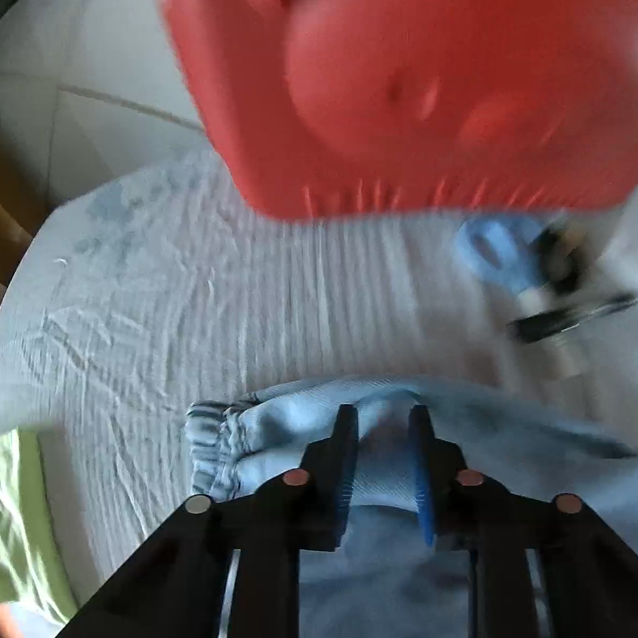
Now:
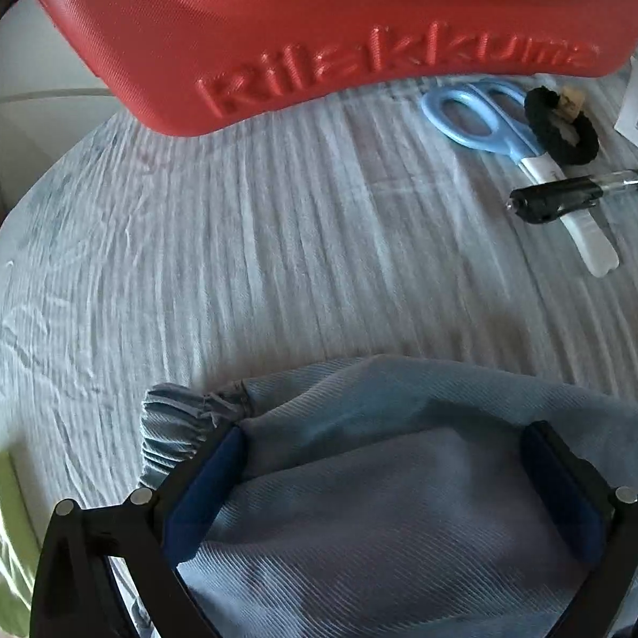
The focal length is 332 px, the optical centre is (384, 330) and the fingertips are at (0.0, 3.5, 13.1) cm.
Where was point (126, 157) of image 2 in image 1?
[206, 209]
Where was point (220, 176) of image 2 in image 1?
[300, 262]
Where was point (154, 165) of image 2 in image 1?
[236, 229]
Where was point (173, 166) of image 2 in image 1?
[256, 237]
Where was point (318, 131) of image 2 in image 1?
[382, 245]
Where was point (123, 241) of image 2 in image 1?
[205, 290]
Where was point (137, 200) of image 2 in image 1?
[219, 257]
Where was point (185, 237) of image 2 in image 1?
[268, 304]
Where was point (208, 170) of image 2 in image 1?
[288, 252]
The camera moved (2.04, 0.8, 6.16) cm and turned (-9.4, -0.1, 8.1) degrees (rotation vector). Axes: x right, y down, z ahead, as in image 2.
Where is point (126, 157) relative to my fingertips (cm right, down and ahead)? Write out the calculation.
Same point in image 1: (206, 209)
Lens distortion: too large to triangulate
Depth ≈ 16.1 cm
Right of the camera ≈ -18.8 cm
Down from the camera ≈ -12.6 cm
From the fingertips = (right, down, depth) - fingertips = (-18.8, -12.6, 16.1) - (0.0, 3.5, 13.1) = (-18.8, -16.1, 3.0) cm
Between the fingers? no
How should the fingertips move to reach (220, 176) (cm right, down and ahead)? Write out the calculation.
Same point in image 1: (300, 262)
Lens distortion: too large to triangulate
Depth ≈ 14.0 cm
Right of the camera ≈ -8.3 cm
Down from the camera ≈ -7.8 cm
From the fingertips = (right, down, depth) - fingertips = (-8.3, -7.8, 14.0) - (0.0, 3.5, 13.1) = (-8.3, -11.3, 0.9) cm
Between the fingers? no
